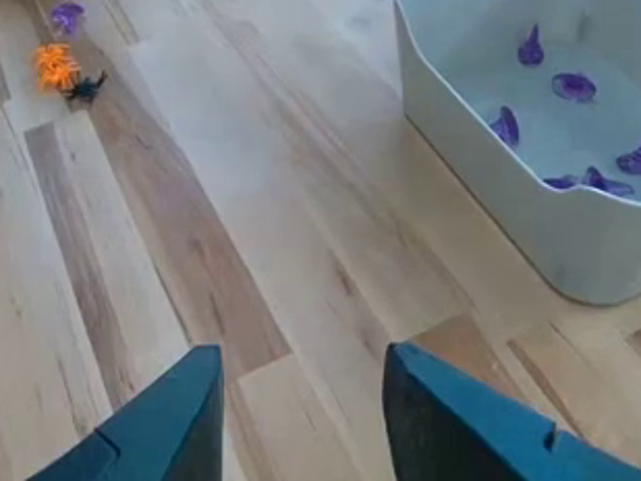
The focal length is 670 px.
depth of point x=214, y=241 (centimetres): 36.2
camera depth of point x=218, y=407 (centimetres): 9.0
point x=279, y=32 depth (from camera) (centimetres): 47.2
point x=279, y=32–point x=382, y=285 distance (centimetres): 22.1
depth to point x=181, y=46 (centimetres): 47.0
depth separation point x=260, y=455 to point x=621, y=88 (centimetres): 11.8
